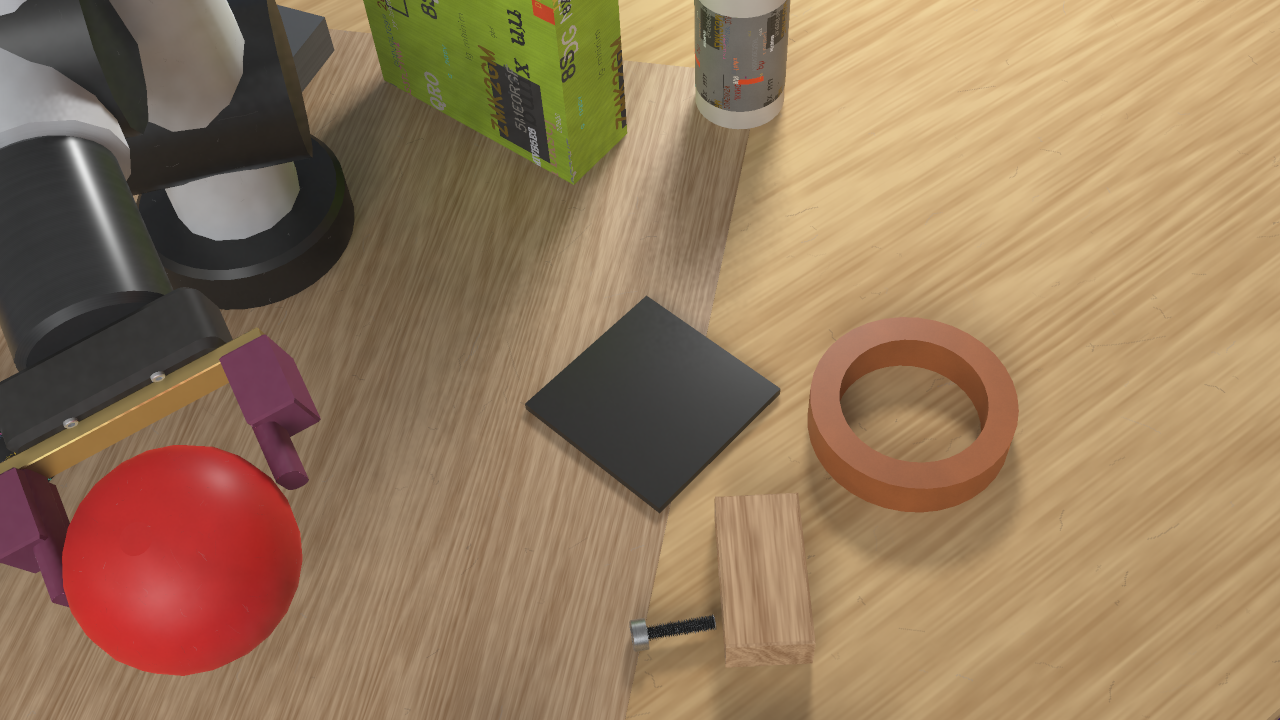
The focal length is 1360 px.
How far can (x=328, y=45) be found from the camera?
0.899m

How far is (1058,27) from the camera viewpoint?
89.3cm

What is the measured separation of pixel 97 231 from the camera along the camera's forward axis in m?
0.485

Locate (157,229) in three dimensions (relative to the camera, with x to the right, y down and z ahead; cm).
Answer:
(-27.5, -7.4, 77.4)

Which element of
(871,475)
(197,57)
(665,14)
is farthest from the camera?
(665,14)

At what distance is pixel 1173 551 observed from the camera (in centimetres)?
67.1

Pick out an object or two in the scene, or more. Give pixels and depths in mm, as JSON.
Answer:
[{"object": "block", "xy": [763, 581], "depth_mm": 643}, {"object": "bolt", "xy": [666, 629], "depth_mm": 647}]

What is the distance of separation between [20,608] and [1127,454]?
0.567 m

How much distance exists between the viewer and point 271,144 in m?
0.705

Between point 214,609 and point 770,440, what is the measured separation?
1.163 feet

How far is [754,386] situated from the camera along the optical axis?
731 mm

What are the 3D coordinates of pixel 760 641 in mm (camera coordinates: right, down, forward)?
(55, 130, 625)

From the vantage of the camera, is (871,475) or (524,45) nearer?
(871,475)

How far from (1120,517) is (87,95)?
1.685ft

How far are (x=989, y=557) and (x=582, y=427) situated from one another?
8.58 inches

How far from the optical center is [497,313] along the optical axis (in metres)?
0.774

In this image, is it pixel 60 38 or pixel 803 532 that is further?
pixel 803 532

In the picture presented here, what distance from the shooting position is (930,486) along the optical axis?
671 millimetres
